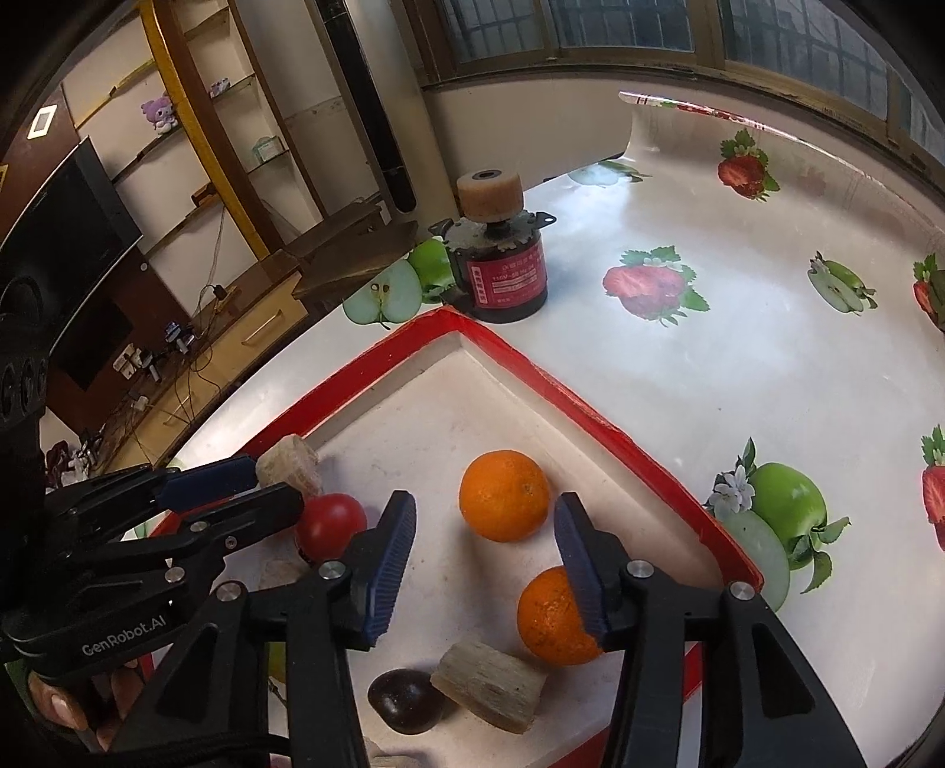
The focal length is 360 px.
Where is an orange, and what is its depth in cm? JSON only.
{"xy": [503, 489], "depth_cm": 12.5}
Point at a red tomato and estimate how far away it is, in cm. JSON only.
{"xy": [332, 518], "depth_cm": 13.6}
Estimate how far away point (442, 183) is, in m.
1.618
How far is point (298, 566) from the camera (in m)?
0.145
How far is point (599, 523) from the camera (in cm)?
13.8
